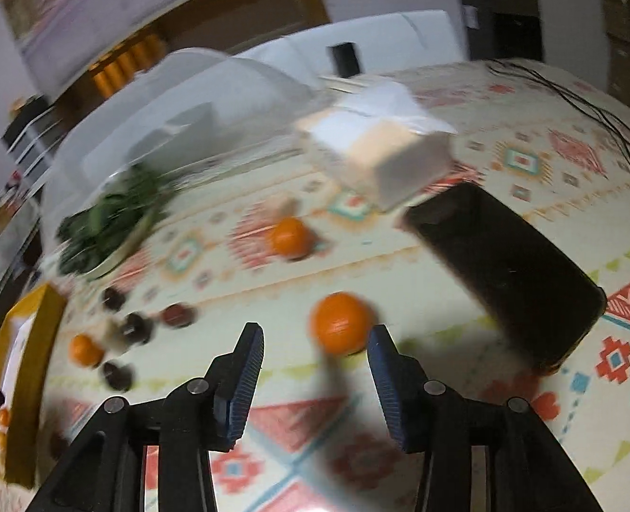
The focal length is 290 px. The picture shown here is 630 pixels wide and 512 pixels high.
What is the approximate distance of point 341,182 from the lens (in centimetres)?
27.6

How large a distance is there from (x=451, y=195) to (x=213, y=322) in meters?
0.216

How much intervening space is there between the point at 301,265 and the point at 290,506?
6.84 inches

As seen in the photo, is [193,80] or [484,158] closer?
[484,158]

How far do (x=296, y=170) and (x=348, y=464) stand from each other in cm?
29.9

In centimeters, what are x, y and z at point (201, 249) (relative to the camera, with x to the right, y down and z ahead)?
(-11.8, -0.7, 28.9)

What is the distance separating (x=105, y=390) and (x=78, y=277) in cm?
26.1

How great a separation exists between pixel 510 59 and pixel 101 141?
0.917 metres

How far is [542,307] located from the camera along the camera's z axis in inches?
5.18

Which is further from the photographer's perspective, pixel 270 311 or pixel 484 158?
pixel 484 158

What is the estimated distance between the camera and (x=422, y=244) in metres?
0.208

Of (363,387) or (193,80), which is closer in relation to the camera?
(363,387)

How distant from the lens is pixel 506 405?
0.207 ft

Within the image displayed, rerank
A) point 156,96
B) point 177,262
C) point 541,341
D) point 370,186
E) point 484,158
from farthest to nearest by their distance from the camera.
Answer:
point 156,96 > point 177,262 > point 484,158 > point 370,186 > point 541,341

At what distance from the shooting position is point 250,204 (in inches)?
12.40

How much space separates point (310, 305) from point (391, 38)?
81.8cm

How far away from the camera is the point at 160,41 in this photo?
1.007 m

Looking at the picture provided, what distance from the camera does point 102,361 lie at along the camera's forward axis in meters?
0.227

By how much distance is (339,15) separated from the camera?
3.173 feet

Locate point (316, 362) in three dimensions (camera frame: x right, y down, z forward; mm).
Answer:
(1, 66, 174)

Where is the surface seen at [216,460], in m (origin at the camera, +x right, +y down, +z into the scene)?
(-0.062, 0.129, 0.143)

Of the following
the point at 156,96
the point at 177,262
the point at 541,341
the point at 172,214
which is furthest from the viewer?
the point at 156,96

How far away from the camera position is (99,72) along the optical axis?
1.043m
